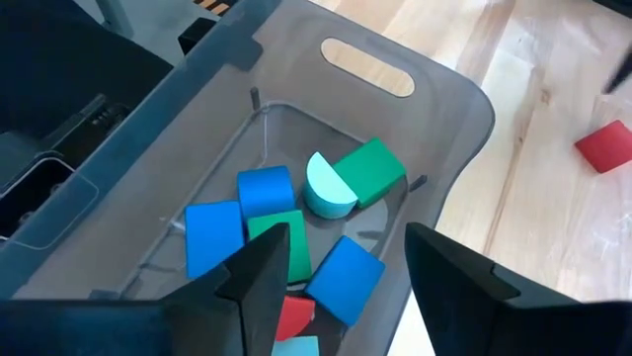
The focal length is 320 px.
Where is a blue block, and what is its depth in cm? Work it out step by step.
Position in the image: (346, 278)
Endpoints: (327, 309), (366, 252)
Apparent span = √((366 − 327)² + (309 − 252)²) = 69 px
Physical span ≈ 3.6 cm
Depth = focal length × physical span / apparent span = 320 × 3.6 / 69 = 16.7 cm
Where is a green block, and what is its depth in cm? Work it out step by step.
Position in the image: (369, 169)
Endpoints: (356, 149), (385, 192)
Apparent span = √((385 − 356)² + (192 − 149)²) = 52 px
Physical span ≈ 3.2 cm
Depth = focal length × physical span / apparent span = 320 × 3.2 / 52 = 19.7 cm
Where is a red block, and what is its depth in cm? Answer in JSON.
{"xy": [604, 147], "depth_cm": 23.8}
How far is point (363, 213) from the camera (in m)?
0.207
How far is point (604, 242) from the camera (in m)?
0.222
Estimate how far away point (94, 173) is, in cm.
16.9
